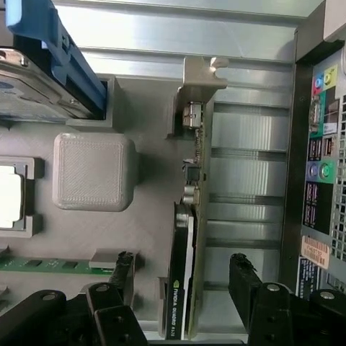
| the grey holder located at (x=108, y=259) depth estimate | 0.229 meters |
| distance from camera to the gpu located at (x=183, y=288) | 0.171 meters |
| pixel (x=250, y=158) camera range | 0.253 meters |
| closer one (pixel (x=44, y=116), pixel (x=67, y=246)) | Pixel (x=44, y=116) |
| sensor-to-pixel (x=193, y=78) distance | 0.124 meters |
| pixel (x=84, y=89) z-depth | 0.157 meters |
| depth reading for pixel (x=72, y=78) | 0.134 meters |
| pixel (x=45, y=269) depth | 0.218 meters |
